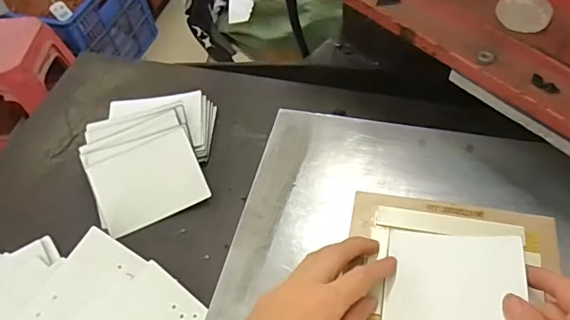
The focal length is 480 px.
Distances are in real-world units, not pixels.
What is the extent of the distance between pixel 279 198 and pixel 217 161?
0.362 ft

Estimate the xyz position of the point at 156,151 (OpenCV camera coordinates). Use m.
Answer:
(-0.136, -0.010, 0.523)

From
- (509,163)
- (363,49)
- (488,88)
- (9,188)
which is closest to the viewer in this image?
(488,88)

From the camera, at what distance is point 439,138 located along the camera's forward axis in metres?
0.498

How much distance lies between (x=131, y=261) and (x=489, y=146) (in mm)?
370

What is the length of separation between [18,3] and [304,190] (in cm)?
186.3

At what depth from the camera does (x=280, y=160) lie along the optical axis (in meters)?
0.504

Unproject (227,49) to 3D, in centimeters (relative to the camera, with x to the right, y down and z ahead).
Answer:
(-15.0, -29.6, 127.2)

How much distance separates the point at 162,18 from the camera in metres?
2.252

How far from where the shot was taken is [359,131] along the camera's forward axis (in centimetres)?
51.7

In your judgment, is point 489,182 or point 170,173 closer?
point 489,182

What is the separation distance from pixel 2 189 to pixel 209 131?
0.806 ft

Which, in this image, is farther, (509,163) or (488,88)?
(509,163)

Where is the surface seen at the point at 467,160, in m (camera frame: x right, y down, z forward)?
(0.189, 0.000, 0.483)

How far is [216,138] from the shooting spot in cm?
57.1

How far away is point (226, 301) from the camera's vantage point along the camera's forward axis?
426 millimetres

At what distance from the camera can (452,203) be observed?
1.436 feet

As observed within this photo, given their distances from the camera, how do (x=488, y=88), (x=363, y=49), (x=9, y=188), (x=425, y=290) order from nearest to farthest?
(x=425, y=290), (x=488, y=88), (x=9, y=188), (x=363, y=49)

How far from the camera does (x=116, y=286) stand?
1.480ft

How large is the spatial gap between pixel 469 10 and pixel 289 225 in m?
0.277

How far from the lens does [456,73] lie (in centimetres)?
45.0

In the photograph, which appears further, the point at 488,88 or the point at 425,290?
the point at 488,88

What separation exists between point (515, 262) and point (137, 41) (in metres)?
2.055
